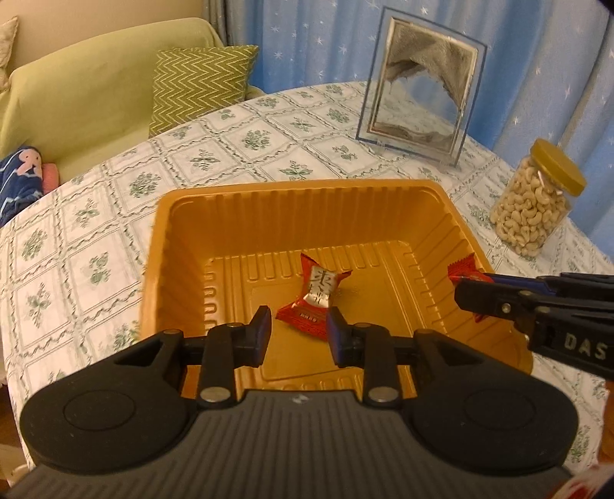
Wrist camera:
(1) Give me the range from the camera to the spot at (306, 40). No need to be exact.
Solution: 80 cm.
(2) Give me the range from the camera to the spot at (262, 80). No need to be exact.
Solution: 106 cm.
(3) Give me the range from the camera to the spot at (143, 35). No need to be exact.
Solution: 78 cm.
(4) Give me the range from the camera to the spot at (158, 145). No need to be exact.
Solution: 38 cm.
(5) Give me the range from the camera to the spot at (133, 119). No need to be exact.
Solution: 93 cm.
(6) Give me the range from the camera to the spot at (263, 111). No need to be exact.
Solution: 45 cm.
